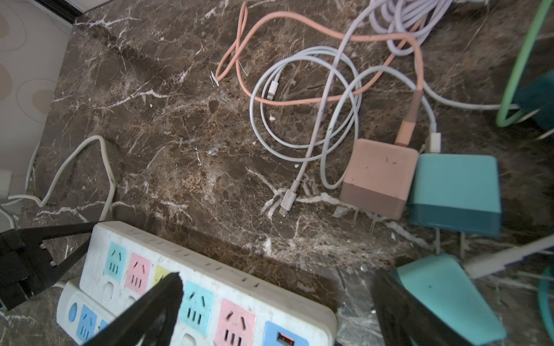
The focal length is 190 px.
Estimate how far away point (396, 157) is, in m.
0.130
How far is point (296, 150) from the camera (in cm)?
19.0
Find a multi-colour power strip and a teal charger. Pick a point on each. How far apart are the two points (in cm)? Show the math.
Multi-colour power strip: at (235, 310), depth ~ 15.6 cm
Teal charger: at (454, 193), depth ~ 11.7 cm
Difference in the image plane ~ 16.9 cm
Depth difference = 15.6 - 11.7 = 3.9 cm
Distance = sqrt(difference in the image plane**2 + depth difference**2) = sqrt(16.9**2 + 3.9**2) = 17.3 cm
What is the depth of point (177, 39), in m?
0.292
